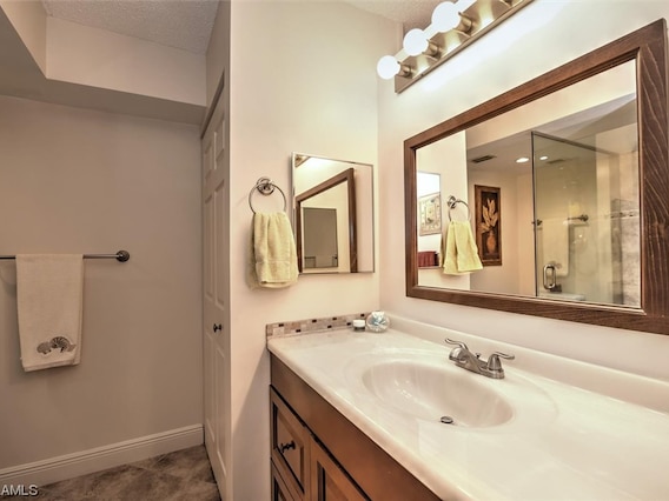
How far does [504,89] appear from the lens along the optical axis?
100cm

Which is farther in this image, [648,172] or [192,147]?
[192,147]

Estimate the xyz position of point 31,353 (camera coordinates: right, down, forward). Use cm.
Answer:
(-155, 53, 161)

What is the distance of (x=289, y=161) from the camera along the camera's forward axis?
135 cm

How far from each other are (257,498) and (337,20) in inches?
83.7

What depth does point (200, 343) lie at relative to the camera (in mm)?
2050

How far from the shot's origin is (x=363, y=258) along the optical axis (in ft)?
4.97

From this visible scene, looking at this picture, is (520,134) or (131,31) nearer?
(520,134)

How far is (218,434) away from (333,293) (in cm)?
92

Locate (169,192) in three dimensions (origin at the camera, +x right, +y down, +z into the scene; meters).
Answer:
(-1.05, -0.37, 2.00)

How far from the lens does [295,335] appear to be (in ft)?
4.32

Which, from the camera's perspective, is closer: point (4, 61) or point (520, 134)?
point (520, 134)

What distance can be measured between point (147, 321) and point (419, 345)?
5.42ft

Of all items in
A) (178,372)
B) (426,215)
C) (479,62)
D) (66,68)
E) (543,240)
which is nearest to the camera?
(543,240)

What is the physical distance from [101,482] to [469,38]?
269cm

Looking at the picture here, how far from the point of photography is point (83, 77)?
1.58 meters

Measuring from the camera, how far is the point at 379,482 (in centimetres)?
62

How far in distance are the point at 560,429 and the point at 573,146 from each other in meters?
0.70

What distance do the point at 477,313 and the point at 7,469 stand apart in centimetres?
241

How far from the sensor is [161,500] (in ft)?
5.11

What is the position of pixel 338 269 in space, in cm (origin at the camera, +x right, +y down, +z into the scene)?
(2, 9, 145)

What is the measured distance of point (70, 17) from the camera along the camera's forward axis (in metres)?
1.52

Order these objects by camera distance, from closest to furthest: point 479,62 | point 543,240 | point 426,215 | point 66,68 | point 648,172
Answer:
point 648,172 → point 543,240 → point 479,62 → point 426,215 → point 66,68
